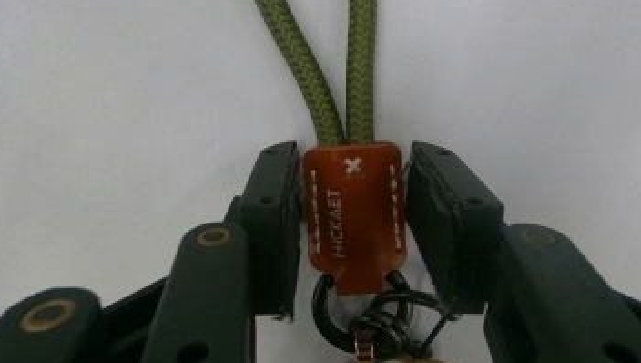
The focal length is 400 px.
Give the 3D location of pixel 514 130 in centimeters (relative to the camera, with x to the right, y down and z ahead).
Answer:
(5.4, -1.4, 10.8)

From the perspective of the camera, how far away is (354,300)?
0.381ft

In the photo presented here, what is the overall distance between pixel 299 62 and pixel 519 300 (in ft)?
0.241

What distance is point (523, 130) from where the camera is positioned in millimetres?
108

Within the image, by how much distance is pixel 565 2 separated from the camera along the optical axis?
102 mm

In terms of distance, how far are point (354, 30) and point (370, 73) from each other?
0.012 meters

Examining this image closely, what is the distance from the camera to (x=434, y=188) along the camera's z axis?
8.1cm

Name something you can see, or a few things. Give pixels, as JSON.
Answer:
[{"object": "olive cord lanyard", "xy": [361, 51]}]

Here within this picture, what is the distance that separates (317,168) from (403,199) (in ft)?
0.071

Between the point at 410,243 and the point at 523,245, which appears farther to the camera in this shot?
the point at 410,243

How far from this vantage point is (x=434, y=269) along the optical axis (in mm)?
82

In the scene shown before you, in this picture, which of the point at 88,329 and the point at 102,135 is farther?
the point at 102,135

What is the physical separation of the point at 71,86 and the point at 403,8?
0.092 metres

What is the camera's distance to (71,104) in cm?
11.0

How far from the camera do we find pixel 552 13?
10.3 cm

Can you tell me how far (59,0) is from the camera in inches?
4.15

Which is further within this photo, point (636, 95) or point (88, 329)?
point (636, 95)

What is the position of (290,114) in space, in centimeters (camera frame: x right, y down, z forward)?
(-0.8, -1.8, 10.9)
